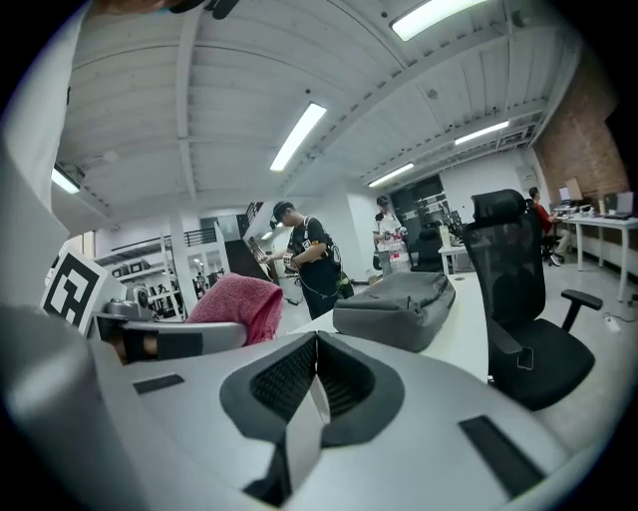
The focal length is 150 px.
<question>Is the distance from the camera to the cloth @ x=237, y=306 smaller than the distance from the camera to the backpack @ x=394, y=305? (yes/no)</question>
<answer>yes</answer>
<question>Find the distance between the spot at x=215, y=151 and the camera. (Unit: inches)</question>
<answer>roughly 66.2 in</answer>
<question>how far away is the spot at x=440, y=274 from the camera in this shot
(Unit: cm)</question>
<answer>roughly 50.4 cm</answer>
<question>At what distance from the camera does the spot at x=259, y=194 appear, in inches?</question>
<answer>roughly 125.8 in</answer>
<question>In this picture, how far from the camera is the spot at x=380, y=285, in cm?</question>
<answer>roughly 61.6 cm</answer>
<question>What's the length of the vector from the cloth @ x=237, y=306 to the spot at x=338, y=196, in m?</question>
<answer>roughly 4.029 m</answer>
